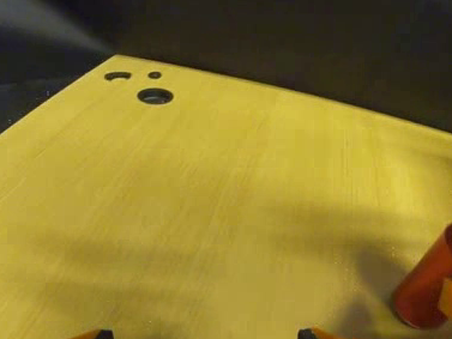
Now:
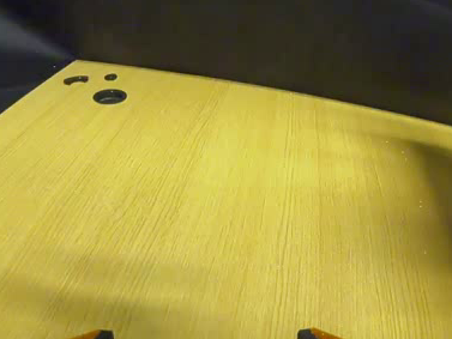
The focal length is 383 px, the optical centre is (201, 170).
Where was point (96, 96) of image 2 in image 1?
[140, 94]
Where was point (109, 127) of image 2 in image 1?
[155, 128]
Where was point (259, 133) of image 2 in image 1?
[313, 146]
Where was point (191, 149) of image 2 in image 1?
[244, 158]
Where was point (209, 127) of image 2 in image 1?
[261, 136]
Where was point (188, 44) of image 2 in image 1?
[242, 47]
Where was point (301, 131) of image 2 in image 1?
[355, 146]
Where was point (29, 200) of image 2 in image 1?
[68, 206]
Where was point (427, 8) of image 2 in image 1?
out of view
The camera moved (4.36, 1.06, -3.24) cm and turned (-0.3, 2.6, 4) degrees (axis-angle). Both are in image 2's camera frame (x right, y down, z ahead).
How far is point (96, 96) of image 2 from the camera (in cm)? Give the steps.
In image 1: (140, 94)
Lens distortion: too large to triangulate
Estimated depth ~ 61.0 cm
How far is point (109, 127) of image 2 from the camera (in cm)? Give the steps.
In image 1: (155, 128)
Lens distortion: too large to triangulate
Estimated depth ~ 52.8 cm
